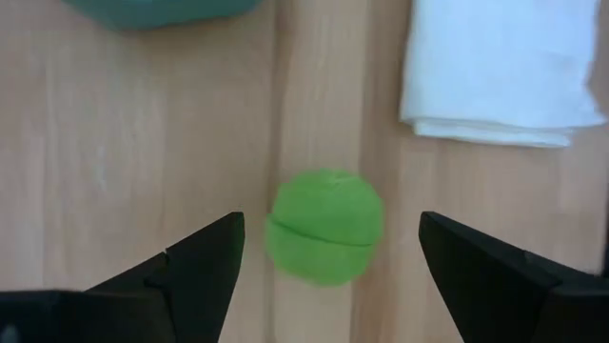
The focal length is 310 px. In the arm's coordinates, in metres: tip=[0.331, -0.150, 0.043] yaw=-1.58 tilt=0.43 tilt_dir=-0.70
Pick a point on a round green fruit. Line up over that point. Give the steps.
Round green fruit: pixel (324, 227)
Spot straight below the gripper: (329, 225)
Error right in the image ≈ -0.002 m
Error up in the image ≈ -0.001 m
Image right, in the arm's axes = (cos(yaw), sin(yaw)) = (cos(-1.58), sin(-1.58)) = (-0.009, -1.000)
Image up, in the arm's axes = (-sin(yaw), cos(yaw)) = (1.000, -0.009)
Move = error right * image right + error up * image up = -0.002 * (-0.009, -1.000) + (-0.001) * (1.000, -0.009) = (-0.001, 0.002) m
Target = tip + move = (0.331, -0.150) + (-0.001, 0.002) = (0.330, -0.148) m
Length of the move = sqrt((-0.001)^2 + 0.002^2) = 0.002 m
Lined up before moving (within 0.02 m)? 0.002 < 0.02, so yes
